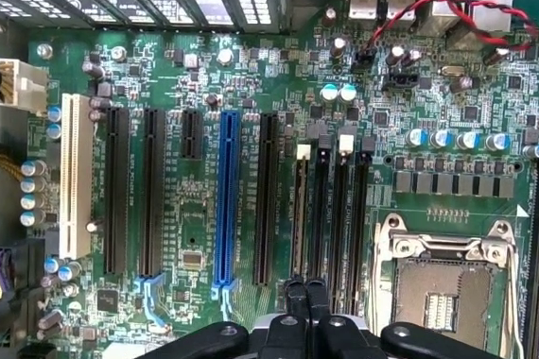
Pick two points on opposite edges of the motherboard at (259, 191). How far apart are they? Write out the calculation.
Real size ≈ 27.2 cm
Opposite edges: (23, 205), (536, 176)
Size in the image = sqrt((536 - 23)^2 + (205 - 176)^2) = 514 px
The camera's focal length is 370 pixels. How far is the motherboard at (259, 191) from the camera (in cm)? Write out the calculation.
Distance = focal length * real size / size in the image = 370 * 27.2 / 514 = 19.6 cm
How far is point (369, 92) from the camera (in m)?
0.19
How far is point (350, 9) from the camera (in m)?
0.18
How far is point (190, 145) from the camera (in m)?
0.19
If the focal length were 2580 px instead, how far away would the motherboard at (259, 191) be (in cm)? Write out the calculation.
Distance = focal length * real size / size in the image = 2580 * 27.2 / 514 = 136.5 cm
